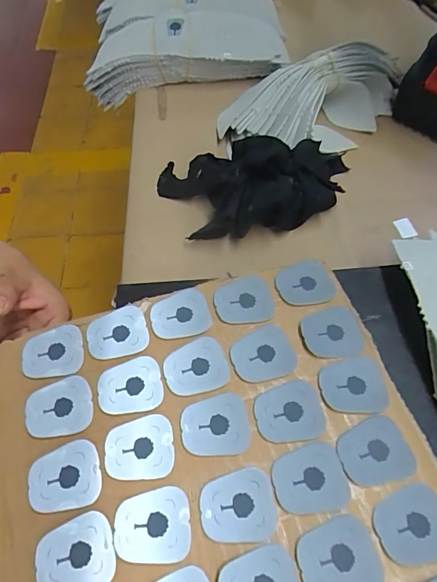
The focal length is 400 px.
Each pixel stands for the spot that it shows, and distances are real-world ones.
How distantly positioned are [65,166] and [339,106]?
128.4 cm

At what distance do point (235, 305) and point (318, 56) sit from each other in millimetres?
269

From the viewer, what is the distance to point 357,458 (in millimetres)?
219

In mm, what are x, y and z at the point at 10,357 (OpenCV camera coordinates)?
(-134, 43, 252)

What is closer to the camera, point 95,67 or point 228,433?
point 228,433

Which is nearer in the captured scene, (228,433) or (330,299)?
(228,433)

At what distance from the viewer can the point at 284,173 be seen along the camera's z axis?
0.306 metres

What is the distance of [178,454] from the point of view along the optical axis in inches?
8.69

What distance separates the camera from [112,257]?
1237 millimetres

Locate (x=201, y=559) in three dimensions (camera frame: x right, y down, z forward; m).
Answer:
(-0.008, 0.135, 0.197)

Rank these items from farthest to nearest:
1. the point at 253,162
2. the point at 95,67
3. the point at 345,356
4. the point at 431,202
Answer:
the point at 95,67 → the point at 431,202 → the point at 253,162 → the point at 345,356

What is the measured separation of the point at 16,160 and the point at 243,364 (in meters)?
1.471

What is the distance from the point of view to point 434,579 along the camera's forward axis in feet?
0.628

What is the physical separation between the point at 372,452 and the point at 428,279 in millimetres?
114

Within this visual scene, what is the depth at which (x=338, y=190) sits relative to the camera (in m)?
0.338

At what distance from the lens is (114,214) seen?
4.178 feet

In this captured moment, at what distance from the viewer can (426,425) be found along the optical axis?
0.236m

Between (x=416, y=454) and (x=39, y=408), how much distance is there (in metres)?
0.218

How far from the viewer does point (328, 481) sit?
0.213 m

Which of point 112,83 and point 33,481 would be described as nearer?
point 33,481

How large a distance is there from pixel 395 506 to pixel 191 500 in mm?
107

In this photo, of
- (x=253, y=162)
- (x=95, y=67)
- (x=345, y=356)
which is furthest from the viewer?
(x=95, y=67)

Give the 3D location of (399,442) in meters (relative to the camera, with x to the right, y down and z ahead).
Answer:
(0.101, 0.085, 0.223)
